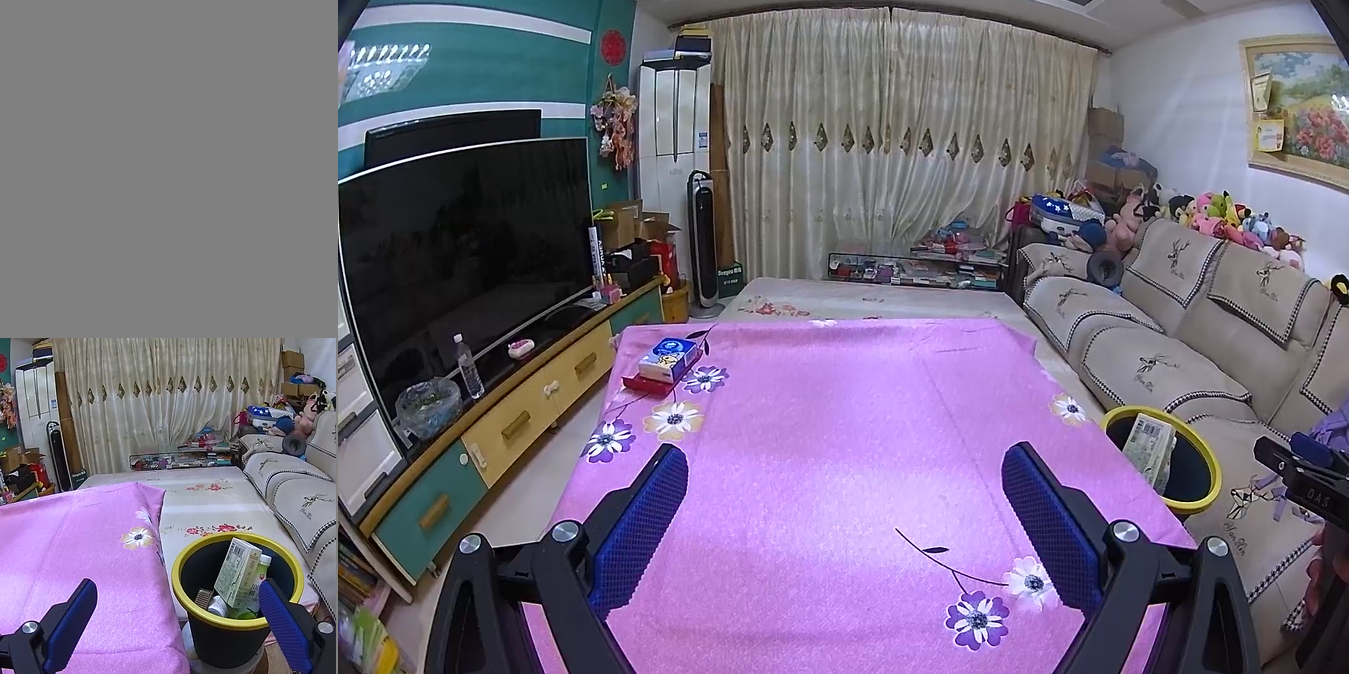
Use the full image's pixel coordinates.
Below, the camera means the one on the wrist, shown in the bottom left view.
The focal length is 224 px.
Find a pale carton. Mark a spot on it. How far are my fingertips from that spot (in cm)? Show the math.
Where the fingertips would meet: at (178, 584), depth ≈ 12.9 cm
Pale carton: at (237, 572), depth ≈ 40.2 cm
Forward = object depth − fingertip depth = 40.2 − 12.9 = 27.3 cm
Right of the fingertips ≈ 11.3 cm
Down from the fingertips ≈ 5.7 cm
Straight-line distance = √(forward² + right² + down²) = √(27.3² + 11.3² + 5.7²) = 30.1 cm
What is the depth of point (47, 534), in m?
0.428
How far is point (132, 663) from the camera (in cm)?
19.8
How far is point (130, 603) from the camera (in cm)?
27.5
